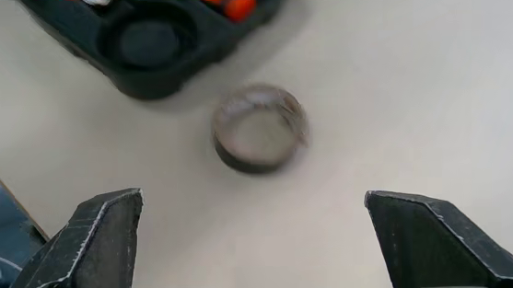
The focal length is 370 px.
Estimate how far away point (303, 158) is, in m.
0.213
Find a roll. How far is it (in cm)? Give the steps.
Position in the image: (259, 128)
Edge pixels: (218, 154), (298, 101)
Apparent span = sqrt((298 - 218)**2 + (154 - 101)**2) = 96 px
Real span ~ 5.8 cm
Depth = focal length * real span / apparent span = 370 * 5.8 / 96 = 22.4 cm
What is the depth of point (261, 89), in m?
0.226
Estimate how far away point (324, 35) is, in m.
0.246
